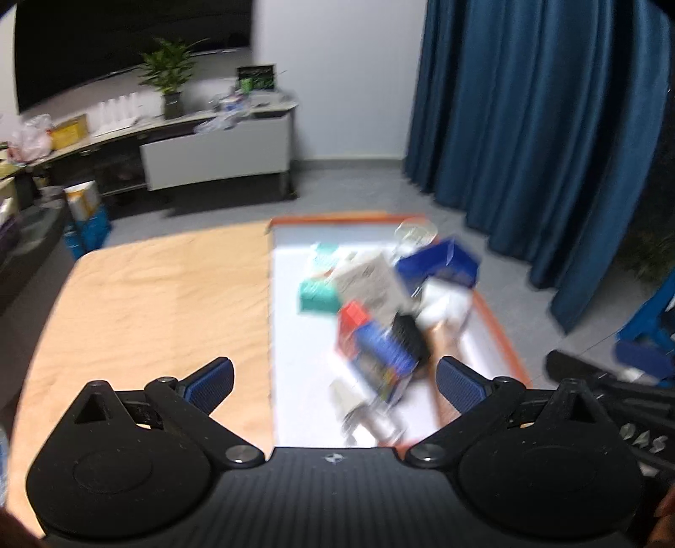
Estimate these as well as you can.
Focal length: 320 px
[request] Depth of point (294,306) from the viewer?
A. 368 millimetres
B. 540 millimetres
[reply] A
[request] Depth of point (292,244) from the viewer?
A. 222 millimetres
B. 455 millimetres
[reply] B
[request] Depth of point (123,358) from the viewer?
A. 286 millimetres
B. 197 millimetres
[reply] A
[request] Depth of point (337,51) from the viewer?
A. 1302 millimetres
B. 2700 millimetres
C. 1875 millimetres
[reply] A
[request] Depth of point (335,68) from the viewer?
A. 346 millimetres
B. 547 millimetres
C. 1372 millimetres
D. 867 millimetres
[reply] C
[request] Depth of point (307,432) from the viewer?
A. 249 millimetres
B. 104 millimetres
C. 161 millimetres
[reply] A
